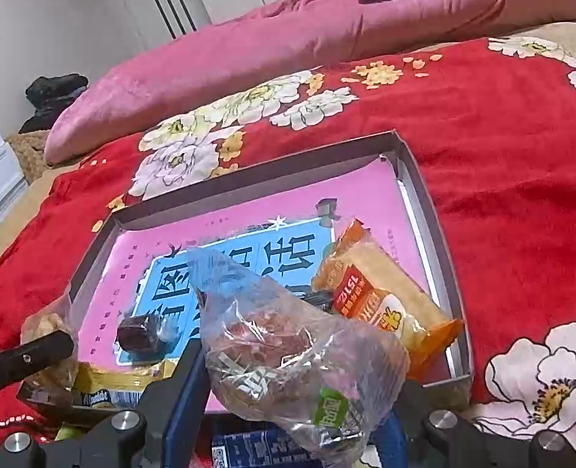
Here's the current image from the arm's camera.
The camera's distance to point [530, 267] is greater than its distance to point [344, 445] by 4.3 inches.
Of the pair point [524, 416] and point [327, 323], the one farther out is point [524, 416].
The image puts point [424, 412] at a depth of 3.1 inches.
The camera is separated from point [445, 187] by 10.5 inches.
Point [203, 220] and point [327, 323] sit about 10.8 inches from each other.
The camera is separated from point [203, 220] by 13.9 inches.
